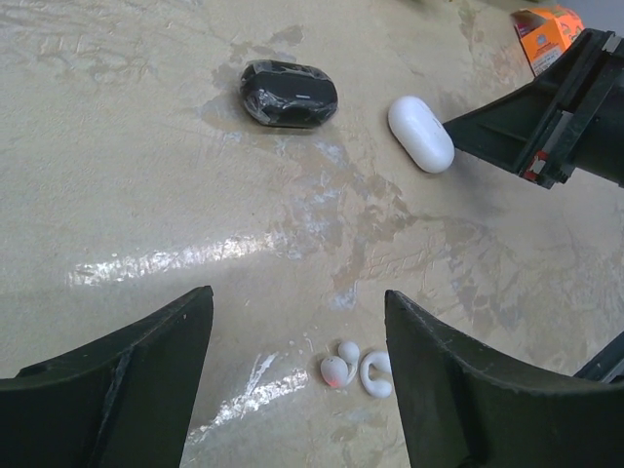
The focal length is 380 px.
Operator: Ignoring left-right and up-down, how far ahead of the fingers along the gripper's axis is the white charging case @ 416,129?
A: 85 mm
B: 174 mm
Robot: B
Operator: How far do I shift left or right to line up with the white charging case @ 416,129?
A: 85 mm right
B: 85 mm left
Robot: A
